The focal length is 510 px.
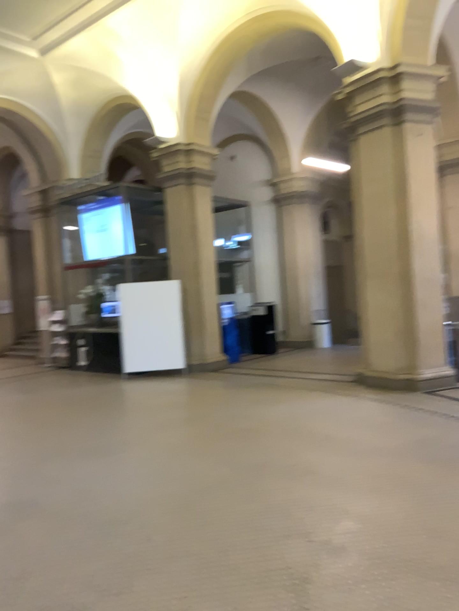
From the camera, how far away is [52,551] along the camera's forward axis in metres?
3.27

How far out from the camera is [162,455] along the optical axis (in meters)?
4.88

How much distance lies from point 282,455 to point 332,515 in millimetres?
1181

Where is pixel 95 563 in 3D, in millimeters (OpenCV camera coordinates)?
(-801, 1597, 3088)

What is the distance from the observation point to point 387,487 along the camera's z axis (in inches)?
155

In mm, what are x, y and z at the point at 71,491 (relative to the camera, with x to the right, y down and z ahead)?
(-1293, 1594, 4227)

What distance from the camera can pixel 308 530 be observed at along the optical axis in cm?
333

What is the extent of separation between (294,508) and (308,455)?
1041 mm

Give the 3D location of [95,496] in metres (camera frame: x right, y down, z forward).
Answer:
(-1.06, 1.58, 4.10)

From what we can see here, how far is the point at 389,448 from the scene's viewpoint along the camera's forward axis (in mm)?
4777

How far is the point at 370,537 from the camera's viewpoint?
126 inches

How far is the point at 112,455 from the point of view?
16.3ft

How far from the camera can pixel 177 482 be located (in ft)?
14.0

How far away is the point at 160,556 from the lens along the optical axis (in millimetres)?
3115
